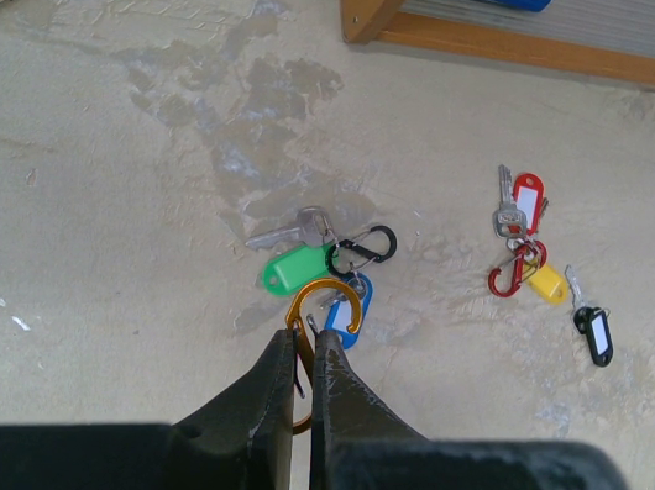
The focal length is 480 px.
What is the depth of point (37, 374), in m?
0.24
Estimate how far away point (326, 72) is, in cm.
30.5
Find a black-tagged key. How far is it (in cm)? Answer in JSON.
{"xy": [592, 330], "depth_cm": 35.7}
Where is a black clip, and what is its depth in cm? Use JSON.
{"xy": [362, 251], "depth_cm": 29.8}
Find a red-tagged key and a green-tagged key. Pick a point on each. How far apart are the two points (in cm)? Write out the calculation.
Red-tagged key: at (527, 196), depth: about 35.0 cm
Green-tagged key: at (289, 268), depth: about 28.3 cm
Difference across the image: about 17.4 cm
Depth difference = 35.0 - 28.3 = 6.7 cm
Distance = sqrt(difference across the image^2 + depth difference^2) = sqrt(17.4^2 + 6.7^2) = 18.6 cm
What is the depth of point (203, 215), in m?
0.27
